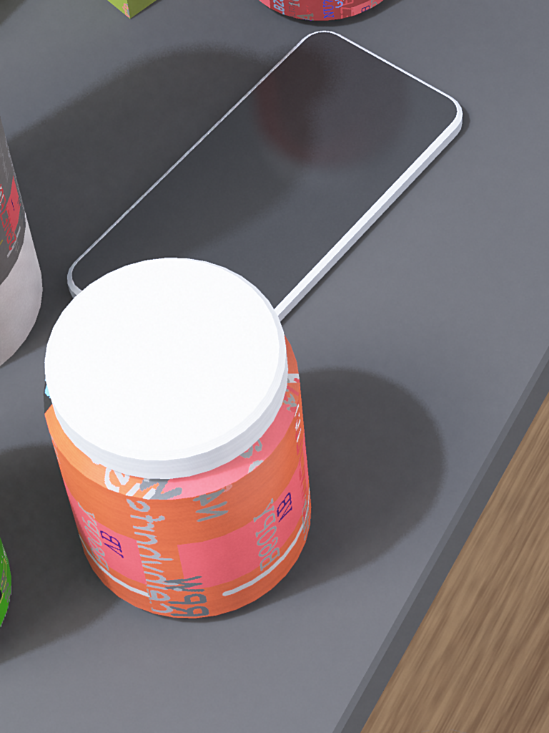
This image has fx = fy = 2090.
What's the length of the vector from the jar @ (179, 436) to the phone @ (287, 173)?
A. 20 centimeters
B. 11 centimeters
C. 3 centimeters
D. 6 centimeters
A.
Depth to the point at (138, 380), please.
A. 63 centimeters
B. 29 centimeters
A.
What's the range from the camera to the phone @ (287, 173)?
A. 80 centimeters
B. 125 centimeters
A.
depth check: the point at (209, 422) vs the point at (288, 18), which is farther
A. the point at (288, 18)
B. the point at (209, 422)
A.
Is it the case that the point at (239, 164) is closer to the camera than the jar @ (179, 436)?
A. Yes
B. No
B.
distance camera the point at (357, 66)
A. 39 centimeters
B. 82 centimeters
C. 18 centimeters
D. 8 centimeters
B.
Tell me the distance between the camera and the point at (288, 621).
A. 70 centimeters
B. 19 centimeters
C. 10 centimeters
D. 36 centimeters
A.
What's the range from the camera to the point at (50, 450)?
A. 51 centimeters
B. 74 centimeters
B.
